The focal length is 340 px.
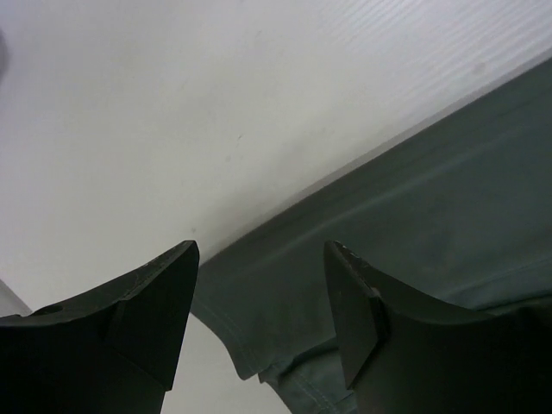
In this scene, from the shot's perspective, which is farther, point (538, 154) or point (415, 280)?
point (415, 280)

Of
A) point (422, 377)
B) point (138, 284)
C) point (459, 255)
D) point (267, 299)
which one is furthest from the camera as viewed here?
point (267, 299)

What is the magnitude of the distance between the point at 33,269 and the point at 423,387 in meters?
0.325

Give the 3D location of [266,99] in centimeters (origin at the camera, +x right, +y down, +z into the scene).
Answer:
(-0.2, -6.4, 19.2)

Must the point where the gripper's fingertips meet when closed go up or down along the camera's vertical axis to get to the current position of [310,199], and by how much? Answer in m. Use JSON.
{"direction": "up", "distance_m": 0.024}

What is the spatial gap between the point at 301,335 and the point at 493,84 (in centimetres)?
19.1

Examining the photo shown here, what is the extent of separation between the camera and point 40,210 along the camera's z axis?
10.22 inches

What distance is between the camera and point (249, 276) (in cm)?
23.5

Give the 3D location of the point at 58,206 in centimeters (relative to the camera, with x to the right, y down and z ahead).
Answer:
(-16.1, -0.4, 25.4)

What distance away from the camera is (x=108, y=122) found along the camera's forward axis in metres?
0.219

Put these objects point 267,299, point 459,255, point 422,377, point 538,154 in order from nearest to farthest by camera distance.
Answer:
point 422,377 < point 538,154 < point 459,255 < point 267,299

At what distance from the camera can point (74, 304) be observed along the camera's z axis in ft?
0.259

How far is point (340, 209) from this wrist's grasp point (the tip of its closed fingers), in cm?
7.6

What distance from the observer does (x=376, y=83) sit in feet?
0.578

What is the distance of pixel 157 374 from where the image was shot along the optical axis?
0.100 m

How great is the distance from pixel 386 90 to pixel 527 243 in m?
0.115

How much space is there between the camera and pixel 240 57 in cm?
18.6

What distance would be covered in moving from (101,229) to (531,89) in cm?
28.0

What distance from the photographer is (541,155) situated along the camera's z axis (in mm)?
167

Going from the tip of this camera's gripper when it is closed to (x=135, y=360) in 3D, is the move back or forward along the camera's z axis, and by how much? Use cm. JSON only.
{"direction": "back", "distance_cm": 6.5}

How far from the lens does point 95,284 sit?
27.8 cm

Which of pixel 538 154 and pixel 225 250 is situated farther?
pixel 225 250

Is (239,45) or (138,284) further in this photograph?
(239,45)

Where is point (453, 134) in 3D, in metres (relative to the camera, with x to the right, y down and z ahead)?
(0.096, -0.040, 0.175)

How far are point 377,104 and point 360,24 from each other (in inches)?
1.60

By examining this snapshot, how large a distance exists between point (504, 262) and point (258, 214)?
14.8 cm

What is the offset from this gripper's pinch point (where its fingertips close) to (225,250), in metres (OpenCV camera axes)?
(-0.026, 0.011, 0.088)
